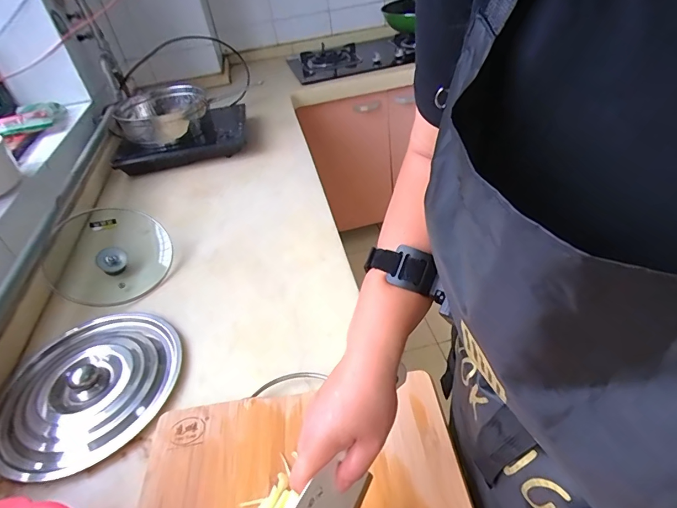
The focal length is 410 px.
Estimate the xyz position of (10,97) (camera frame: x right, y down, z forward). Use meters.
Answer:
(-0.942, -0.450, 1.190)

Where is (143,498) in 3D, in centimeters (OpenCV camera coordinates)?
(-20.8, 26.0, 44.1)

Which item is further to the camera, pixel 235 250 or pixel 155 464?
pixel 235 250

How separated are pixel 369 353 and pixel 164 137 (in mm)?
993

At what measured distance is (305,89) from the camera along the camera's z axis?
4.997 feet

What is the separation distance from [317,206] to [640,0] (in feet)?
2.414

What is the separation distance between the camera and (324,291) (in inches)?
27.01

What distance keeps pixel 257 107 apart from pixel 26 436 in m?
1.175

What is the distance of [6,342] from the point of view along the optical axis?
65.1 cm

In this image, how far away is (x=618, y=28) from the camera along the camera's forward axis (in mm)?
141

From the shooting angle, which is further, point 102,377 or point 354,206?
point 354,206

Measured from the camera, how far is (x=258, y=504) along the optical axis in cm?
41.5

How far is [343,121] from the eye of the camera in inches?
62.90

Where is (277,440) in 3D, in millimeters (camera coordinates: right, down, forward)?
(-69, 212, 470)

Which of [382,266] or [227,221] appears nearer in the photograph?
[382,266]

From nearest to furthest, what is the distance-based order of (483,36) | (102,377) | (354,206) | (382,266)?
1. (483,36)
2. (382,266)
3. (102,377)
4. (354,206)

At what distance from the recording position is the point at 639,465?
135mm

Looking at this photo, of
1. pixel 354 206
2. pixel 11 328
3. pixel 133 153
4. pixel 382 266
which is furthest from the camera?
pixel 354 206

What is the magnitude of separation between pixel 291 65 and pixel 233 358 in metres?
1.572

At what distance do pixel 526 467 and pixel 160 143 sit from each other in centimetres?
110.7

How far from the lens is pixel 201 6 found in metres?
1.545

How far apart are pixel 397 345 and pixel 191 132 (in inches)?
38.65

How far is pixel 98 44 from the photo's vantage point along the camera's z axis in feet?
4.258
